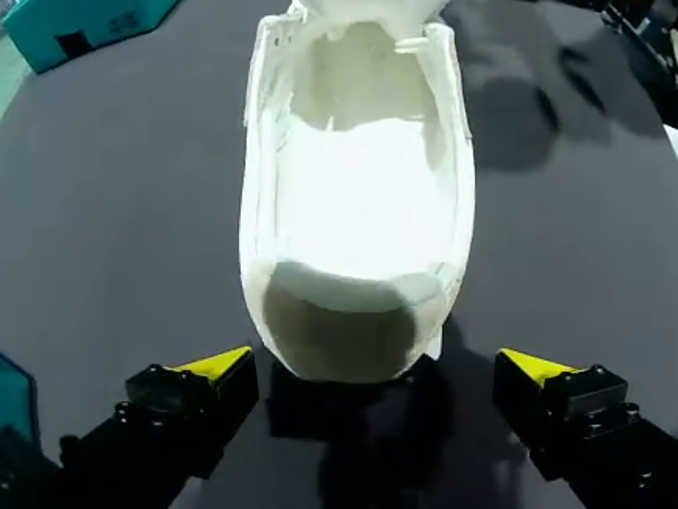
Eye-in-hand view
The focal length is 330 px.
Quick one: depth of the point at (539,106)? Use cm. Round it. approximately 22 cm
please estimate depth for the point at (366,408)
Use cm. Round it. approximately 17 cm
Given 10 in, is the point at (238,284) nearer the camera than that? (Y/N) Y
